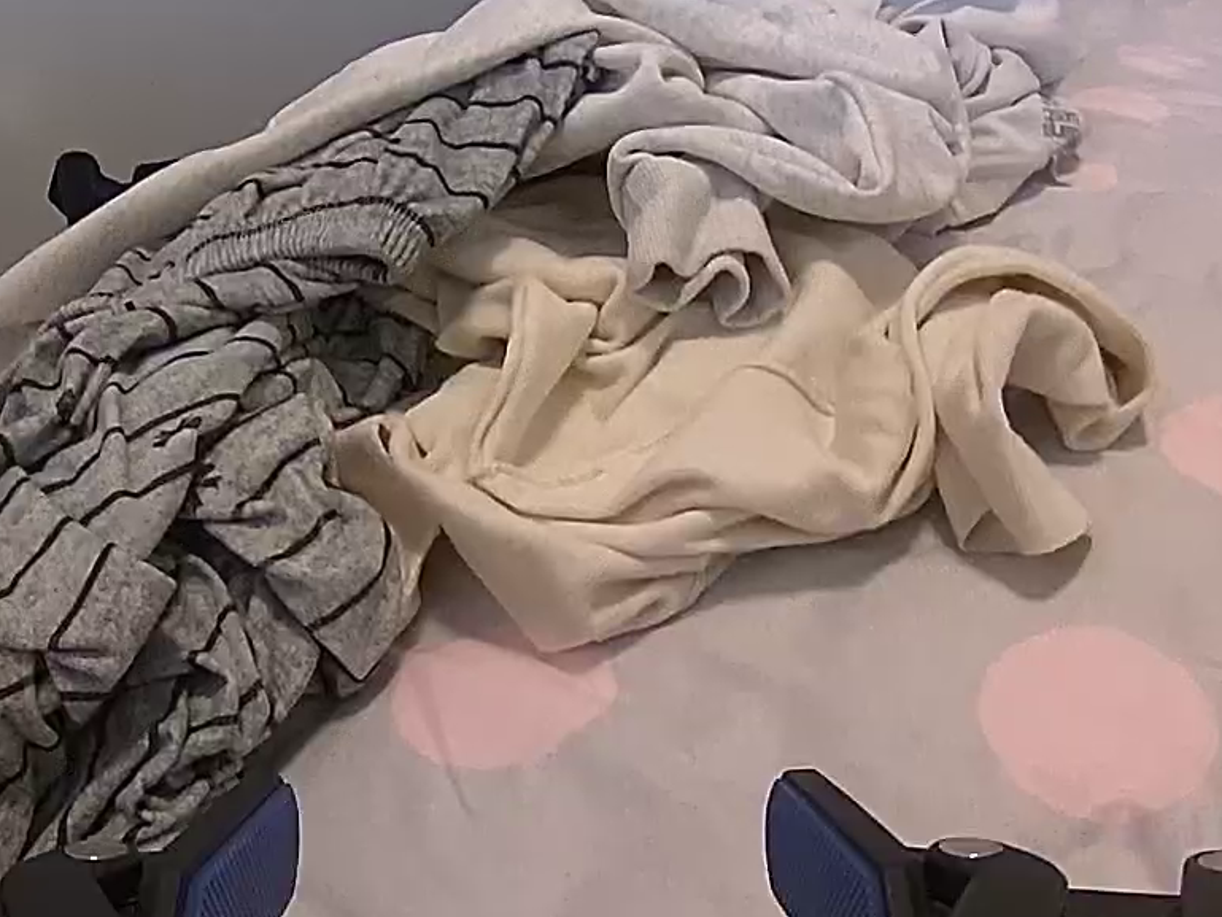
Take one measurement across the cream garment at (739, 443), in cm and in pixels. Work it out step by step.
Actual span ~ 22.7 cm
Endpoints: (434, 392), (1075, 499)
Apparent span = sqrt((1075 - 434)**2 + (499 - 392)**2) = 650 px
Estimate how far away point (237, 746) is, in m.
0.354
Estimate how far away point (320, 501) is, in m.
0.386
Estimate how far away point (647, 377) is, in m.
0.439
